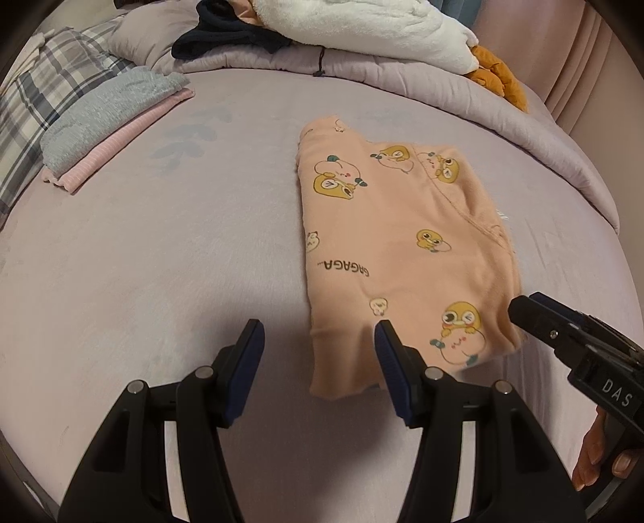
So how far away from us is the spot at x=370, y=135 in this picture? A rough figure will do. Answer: I'd say 276 mm.
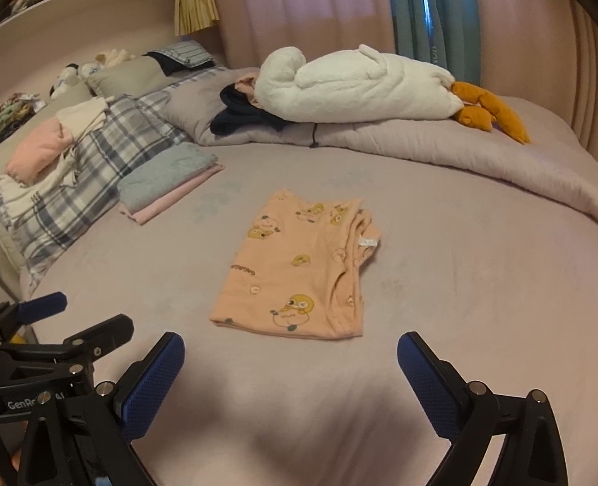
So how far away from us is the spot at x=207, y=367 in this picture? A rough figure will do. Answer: I'd say 245 mm.
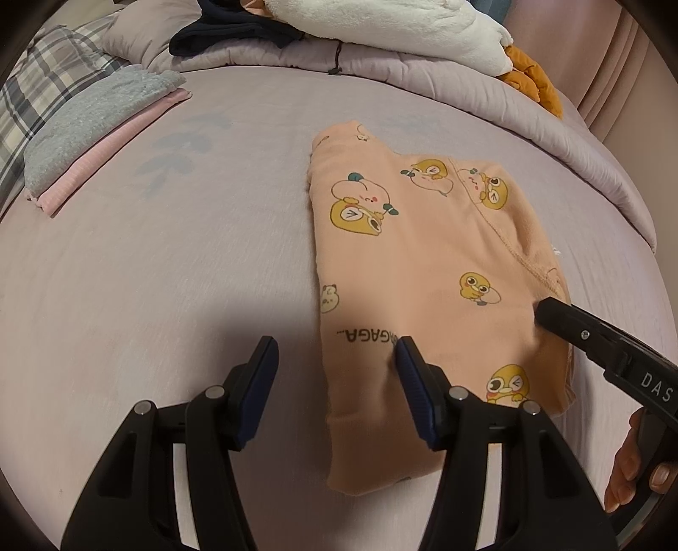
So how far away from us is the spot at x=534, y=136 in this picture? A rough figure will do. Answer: I'd say 325 mm.
